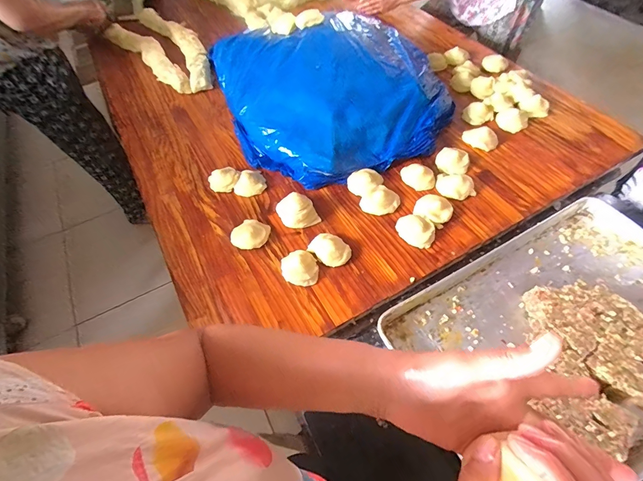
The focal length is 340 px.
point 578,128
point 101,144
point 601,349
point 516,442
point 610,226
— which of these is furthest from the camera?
point 101,144

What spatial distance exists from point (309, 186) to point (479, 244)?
42.4 centimetres

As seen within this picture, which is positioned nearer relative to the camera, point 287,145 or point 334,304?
point 334,304

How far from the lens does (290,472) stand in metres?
0.30

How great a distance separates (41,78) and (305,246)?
1065 mm

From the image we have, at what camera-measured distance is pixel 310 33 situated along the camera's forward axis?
1.08 m

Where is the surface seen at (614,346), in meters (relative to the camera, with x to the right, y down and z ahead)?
(0.514, 0.186, 0.608)

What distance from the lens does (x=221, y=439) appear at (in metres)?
0.28

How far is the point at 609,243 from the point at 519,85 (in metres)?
0.52

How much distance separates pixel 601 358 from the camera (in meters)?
0.60

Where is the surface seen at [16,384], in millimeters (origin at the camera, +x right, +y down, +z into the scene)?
(-170, 80, 191)

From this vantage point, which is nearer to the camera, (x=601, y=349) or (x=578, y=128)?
(x=601, y=349)

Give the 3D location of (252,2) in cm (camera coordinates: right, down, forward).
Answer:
(-29.2, -99.7, 143.7)

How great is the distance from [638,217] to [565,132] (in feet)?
0.90

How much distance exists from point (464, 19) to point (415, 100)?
0.81 meters

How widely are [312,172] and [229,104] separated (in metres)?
0.39

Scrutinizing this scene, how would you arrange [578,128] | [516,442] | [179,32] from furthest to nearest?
[179,32] > [578,128] > [516,442]

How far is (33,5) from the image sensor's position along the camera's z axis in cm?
104.8

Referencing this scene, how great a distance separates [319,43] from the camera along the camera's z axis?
1024 millimetres

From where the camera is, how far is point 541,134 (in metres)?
0.94

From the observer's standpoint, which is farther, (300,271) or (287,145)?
(287,145)

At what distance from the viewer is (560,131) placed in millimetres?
936

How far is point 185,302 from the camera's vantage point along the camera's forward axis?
73.8 cm
